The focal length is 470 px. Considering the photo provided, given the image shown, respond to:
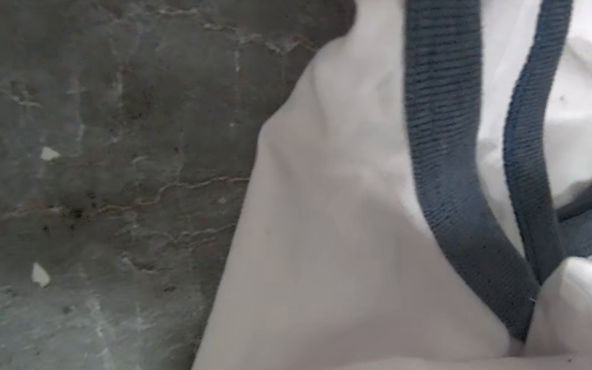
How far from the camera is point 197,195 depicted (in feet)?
0.40

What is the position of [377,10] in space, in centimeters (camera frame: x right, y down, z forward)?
(2.0, -3.8, 10.9)

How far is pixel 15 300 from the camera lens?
0.12 m

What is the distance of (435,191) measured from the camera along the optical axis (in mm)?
113

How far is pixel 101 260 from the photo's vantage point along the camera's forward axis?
0.12 m

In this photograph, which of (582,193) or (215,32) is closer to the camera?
(215,32)

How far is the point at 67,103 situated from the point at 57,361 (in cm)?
5.4

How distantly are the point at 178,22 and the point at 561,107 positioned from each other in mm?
109

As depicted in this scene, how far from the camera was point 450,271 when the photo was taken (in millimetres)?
118

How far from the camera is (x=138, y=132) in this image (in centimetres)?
11.6

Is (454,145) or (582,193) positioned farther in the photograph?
(582,193)

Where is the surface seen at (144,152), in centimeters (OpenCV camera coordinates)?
(-3.4, -0.7, 11.7)

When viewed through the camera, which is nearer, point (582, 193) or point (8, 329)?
point (8, 329)

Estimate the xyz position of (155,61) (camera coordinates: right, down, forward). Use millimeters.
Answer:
(-31, -27, 115)

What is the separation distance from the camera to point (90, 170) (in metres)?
0.12

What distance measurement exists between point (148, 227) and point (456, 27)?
8.6 cm

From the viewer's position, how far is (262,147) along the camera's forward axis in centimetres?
12.4

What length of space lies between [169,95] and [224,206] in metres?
0.03

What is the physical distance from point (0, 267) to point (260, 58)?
7.1 centimetres

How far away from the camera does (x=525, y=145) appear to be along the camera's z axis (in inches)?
4.87
